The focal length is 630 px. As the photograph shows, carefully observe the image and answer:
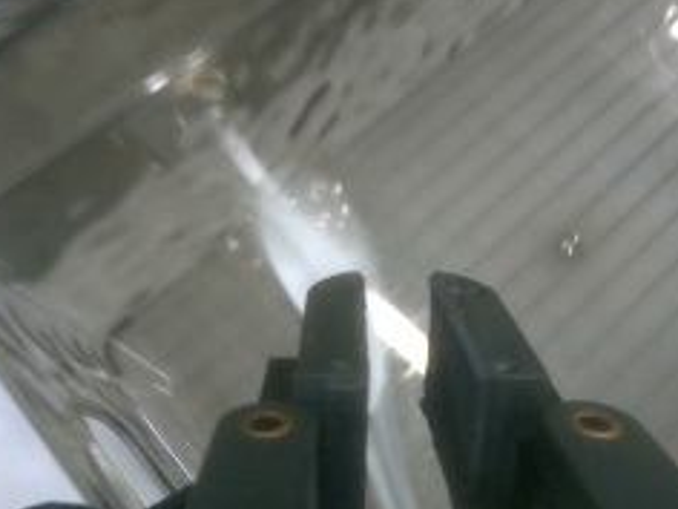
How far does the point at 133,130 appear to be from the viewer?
0.137 metres

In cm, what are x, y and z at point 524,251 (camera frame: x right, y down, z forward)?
(5.7, -0.1, 19.3)

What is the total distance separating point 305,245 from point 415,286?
0.036 m

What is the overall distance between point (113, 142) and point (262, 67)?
41 mm

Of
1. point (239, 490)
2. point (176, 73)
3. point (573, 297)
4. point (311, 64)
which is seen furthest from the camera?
point (573, 297)

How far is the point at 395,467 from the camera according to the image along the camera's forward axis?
171 millimetres

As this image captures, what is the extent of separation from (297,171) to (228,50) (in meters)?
0.063

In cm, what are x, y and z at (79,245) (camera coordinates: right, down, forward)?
(-6.1, -0.2, 14.8)

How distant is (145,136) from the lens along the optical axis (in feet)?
0.461

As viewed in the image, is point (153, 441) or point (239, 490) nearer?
point (239, 490)

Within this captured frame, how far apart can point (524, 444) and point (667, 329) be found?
0.131 metres

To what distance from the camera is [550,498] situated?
0.067m

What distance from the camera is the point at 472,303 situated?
0.094 metres

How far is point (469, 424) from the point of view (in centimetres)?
7.9

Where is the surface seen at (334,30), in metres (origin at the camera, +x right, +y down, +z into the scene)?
(-0.001, -0.057, 0.162)

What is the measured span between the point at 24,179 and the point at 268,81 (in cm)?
6.2

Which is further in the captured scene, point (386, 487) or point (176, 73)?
point (386, 487)

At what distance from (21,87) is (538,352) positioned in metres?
0.150

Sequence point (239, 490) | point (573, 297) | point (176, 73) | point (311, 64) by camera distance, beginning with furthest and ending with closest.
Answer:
1. point (573, 297)
2. point (311, 64)
3. point (176, 73)
4. point (239, 490)

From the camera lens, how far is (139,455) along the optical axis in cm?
17.5

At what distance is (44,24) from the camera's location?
0.451 feet

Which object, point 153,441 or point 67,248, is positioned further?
point 153,441

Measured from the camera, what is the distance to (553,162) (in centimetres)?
20.4
